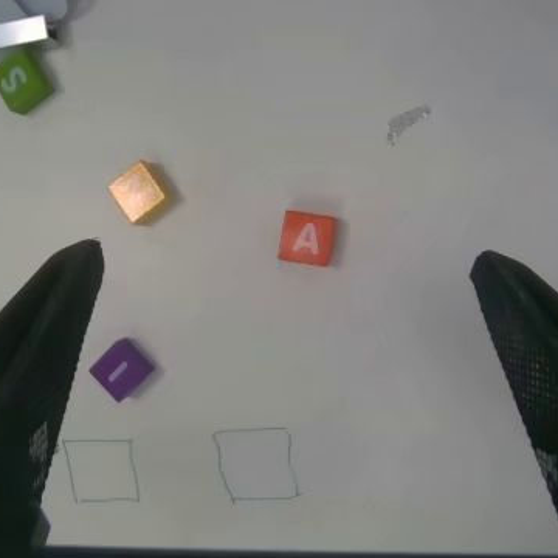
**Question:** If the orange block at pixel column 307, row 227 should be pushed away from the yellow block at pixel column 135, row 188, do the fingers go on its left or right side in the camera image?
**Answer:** Left.

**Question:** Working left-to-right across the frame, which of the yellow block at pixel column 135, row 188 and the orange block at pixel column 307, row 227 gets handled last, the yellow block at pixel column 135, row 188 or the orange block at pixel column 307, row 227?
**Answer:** The orange block.

